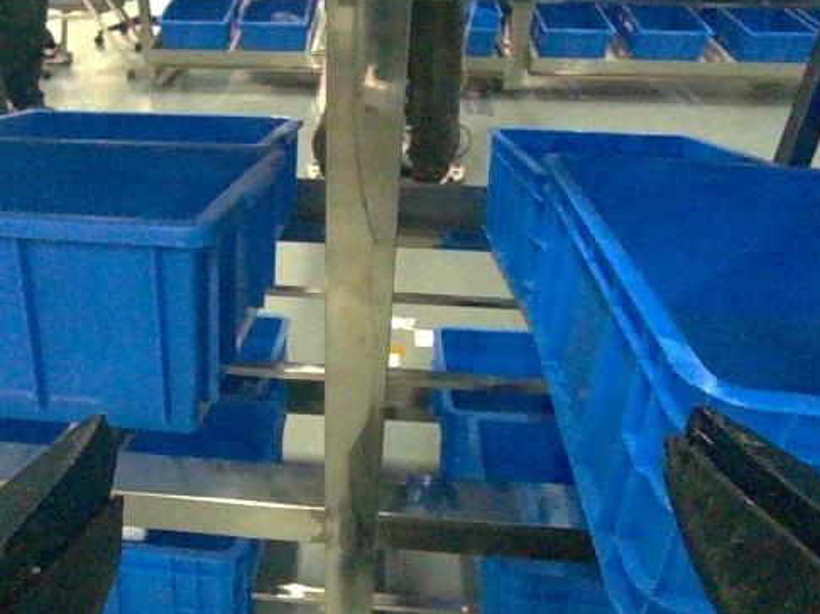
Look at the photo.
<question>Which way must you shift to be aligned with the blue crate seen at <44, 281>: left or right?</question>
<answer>To grasp the blue crate seen at <44, 281>, the jaws have to slide left.</answer>
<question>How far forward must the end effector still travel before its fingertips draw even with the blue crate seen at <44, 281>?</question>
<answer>Looking down the gripper's axis, the fingertips are behind the blue crate seen at <44, 281> by 345 millimeters.</answer>
